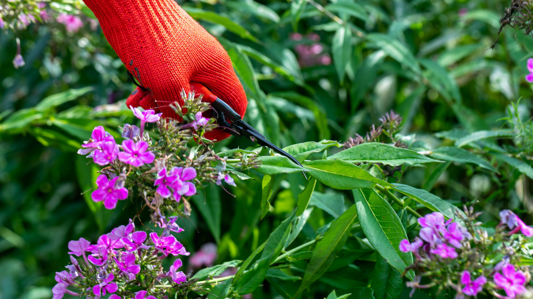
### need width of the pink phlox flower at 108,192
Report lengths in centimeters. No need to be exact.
2 cm

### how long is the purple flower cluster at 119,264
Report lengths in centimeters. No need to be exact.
11 cm

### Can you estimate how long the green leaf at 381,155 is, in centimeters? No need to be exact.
9 cm

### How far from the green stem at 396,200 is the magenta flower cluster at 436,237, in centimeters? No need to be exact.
10 cm

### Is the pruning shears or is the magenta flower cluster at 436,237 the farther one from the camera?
The pruning shears

